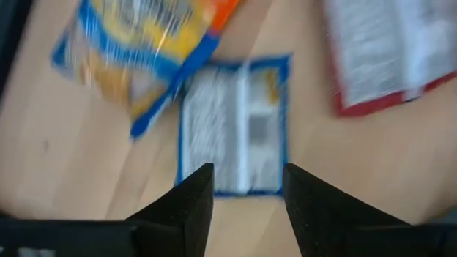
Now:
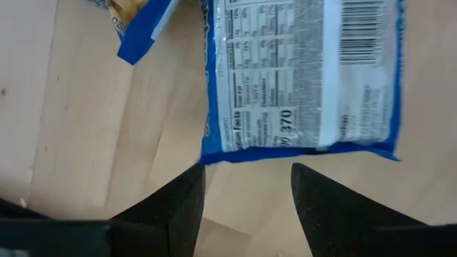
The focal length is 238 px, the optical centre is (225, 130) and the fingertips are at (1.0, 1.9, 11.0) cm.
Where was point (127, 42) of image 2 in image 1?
[133, 129]
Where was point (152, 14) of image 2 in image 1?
[149, 114]
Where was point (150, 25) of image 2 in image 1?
[147, 121]
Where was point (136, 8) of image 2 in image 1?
[140, 111]
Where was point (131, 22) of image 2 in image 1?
[137, 119]
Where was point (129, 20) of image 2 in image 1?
[136, 117]
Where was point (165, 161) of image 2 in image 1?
[150, 194]
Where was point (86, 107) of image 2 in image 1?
[99, 159]
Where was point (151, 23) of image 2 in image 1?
[148, 120]
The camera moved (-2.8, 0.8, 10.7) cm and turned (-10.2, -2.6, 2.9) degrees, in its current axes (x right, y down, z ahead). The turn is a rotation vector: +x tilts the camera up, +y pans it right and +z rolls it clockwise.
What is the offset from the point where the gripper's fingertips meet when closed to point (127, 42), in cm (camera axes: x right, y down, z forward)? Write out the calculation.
In image 1: (133, 129)
Lens distortion: small
Corrected for the turn = (133, 129) rotated by (10.2, 2.6, -2.9) degrees = (143, 91)
Parallax in y = 91 - 42 = 49 px
Pixels from centre = 91 - 130 = -39 px
Depth = (focal length · move down - pixels from centre · move ahead) / parallax = (238 · 0.8 - (-39) · 10.7) / 49 = (190.4 - (-417.3)) / 49 = 607.7 / 49 = 12.4 cm
Right of the camera = (x - centre x) · depth / focal length = (127 - 225) · 12.4 / 238 = -5.1 cm
Down from the camera = (y - centre y) · depth / focal length = (42 - 130) · 12.4 / 238 = -4.6 cm
From the fingertips = (right, down, depth) - fingertips = (-5.1, -4.6, 12.4) - (1.0, 1.9, 11.0) = (-6.1, -6.5, 1.4) cm
If I closed now, would that point be between the fingertips? no
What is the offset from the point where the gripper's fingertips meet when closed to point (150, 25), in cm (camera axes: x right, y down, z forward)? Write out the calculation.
In image 1: (147, 121)
Lens distortion: small
Corrected for the turn = (147, 121) rotated by (10.2, 2.6, -2.9) degrees = (156, 82)
Parallax in y = 82 - 25 = 57 px
Pixels from centre = 82 - 130 = -48 px
Depth = (focal length · move down - pixels from centre · move ahead) / parallax = (238 · 0.8 - (-48) · 10.7) / 57 = (190.4 - (-513.6)) / 57 = 704 / 57 = 12.4 cm
Right of the camera = (x - centre x) · depth / focal length = (150 - 225) · 12.4 / 238 = -3.9 cm
Down from the camera = (y - centre y) · depth / focal length = (25 - 130) · 12.4 / 238 = -5.5 cm
From the fingertips = (right, down, depth) - fingertips = (-3.9, -5.5, 12.4) - (1.0, 1.9, 11.0) = (-4.9, -7.4, 1.4) cm
If I closed now, would that point be between the fingertips? no
